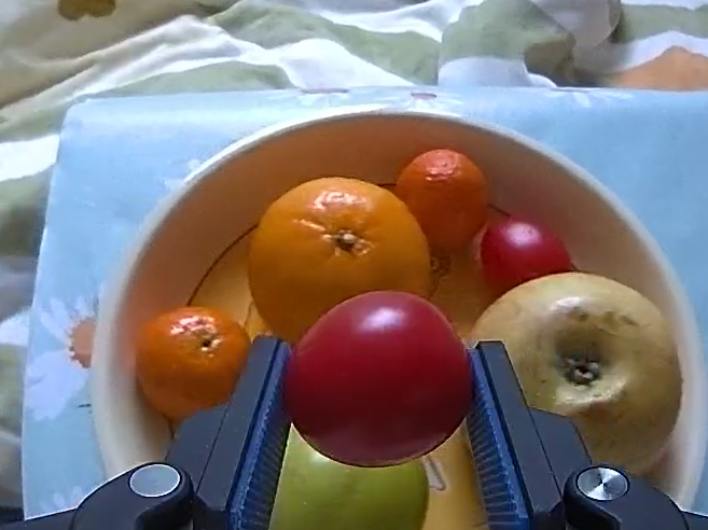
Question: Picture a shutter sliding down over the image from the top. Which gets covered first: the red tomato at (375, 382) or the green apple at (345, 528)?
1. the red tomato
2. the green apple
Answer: 1.

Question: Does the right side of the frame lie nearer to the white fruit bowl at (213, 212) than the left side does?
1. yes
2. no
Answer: 2.

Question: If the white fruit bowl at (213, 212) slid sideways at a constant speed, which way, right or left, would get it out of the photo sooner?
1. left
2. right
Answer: 1.

